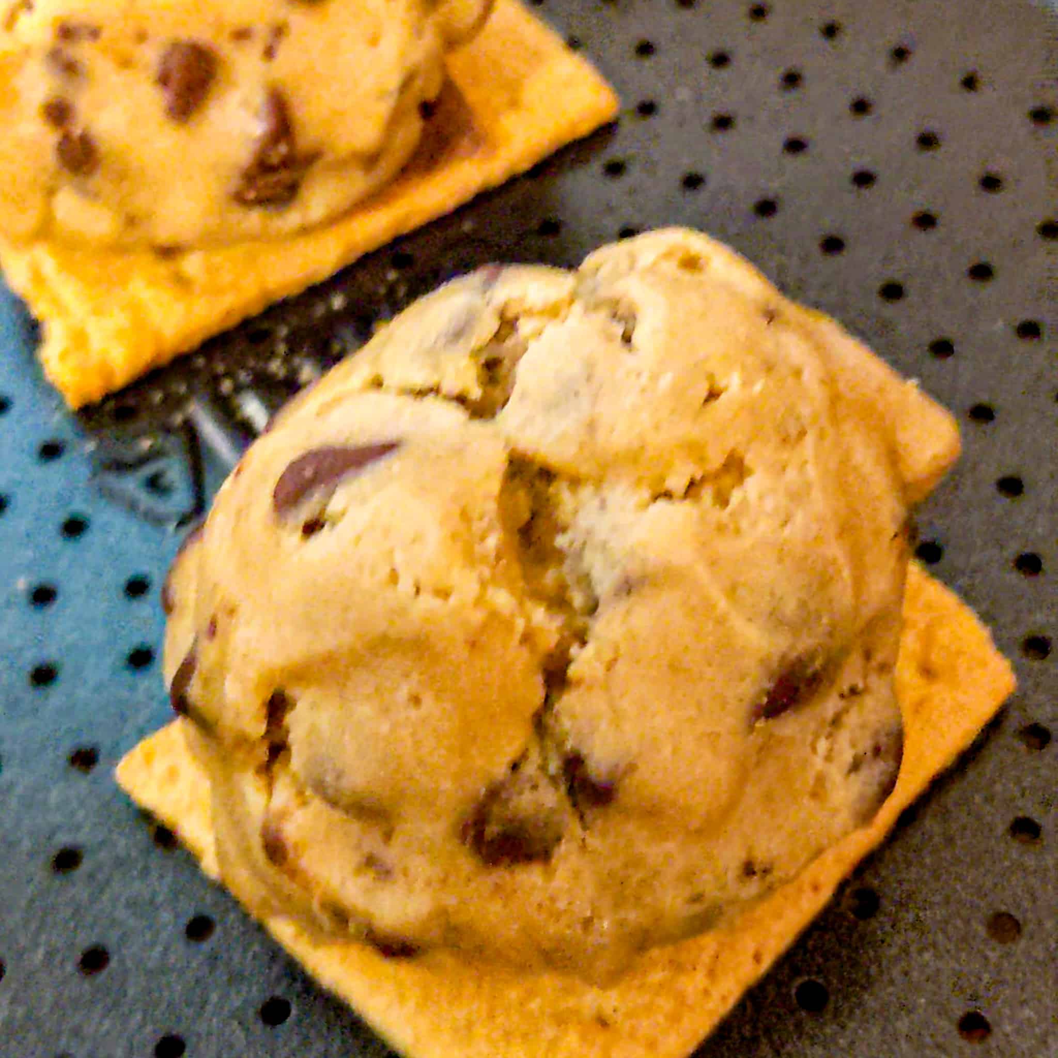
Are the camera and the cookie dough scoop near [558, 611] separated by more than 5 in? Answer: yes
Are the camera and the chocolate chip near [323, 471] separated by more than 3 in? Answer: yes
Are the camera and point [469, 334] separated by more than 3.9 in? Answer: yes
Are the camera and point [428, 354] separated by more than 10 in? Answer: no
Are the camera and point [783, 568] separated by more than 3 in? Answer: yes
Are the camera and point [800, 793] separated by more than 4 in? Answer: yes
